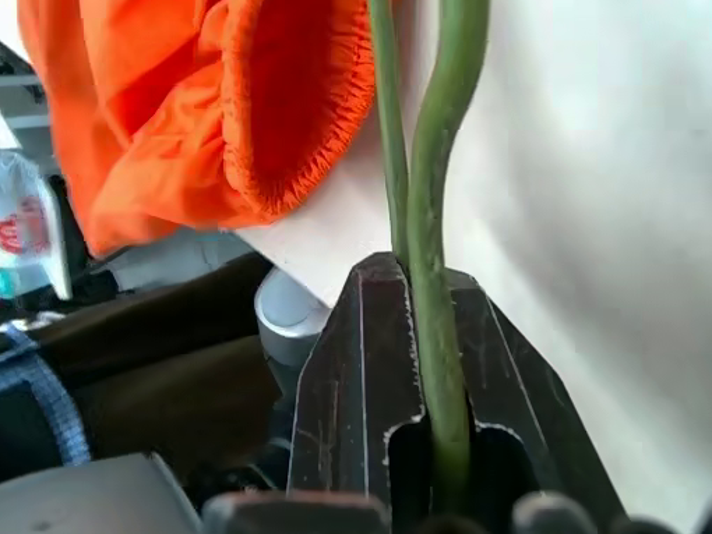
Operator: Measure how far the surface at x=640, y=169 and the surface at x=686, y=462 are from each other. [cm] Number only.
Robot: 6.0
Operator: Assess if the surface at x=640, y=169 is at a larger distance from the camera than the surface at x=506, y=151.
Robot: No.
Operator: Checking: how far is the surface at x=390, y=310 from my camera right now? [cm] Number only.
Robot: 7.1
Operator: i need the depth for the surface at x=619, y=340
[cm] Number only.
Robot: 11.4
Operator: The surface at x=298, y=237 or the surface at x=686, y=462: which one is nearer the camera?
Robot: surface at x=686, y=462
